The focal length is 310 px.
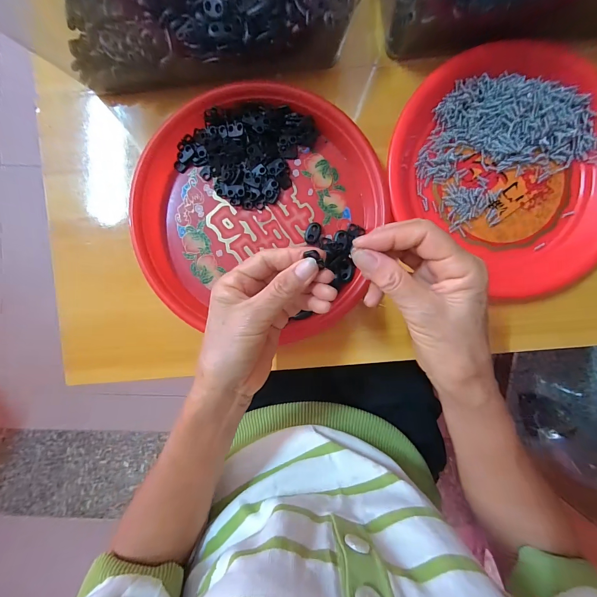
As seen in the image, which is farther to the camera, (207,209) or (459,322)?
(207,209)

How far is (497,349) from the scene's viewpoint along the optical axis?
1.082 ft

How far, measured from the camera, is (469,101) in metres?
0.294

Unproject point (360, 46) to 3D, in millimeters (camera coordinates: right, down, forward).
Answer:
(87, -355, 434)

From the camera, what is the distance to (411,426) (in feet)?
1.281

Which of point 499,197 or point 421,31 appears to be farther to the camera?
point 499,197

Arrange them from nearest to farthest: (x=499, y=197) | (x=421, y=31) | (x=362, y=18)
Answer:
(x=421, y=31) → (x=499, y=197) → (x=362, y=18)

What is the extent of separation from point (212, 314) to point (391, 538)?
21.4cm

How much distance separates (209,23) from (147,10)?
71mm

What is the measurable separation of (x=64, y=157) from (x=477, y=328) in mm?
441

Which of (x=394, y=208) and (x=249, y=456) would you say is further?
(x=249, y=456)

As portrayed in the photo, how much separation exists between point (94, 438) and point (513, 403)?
1120mm

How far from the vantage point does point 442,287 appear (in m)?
0.203

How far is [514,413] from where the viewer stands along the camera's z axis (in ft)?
2.572

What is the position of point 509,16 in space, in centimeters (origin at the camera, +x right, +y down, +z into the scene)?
(17.9, -23.9, 26.2)

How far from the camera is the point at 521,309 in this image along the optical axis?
1.058 ft

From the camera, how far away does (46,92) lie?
323mm

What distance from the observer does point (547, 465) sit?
71.3 cm

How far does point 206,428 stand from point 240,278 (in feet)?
0.388

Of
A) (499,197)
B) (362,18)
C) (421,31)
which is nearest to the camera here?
(421,31)

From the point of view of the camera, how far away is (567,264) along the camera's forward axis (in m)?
0.309

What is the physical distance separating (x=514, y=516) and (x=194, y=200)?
0.408 metres

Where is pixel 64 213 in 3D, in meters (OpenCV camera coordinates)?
(-0.259, -0.094, 0.342)
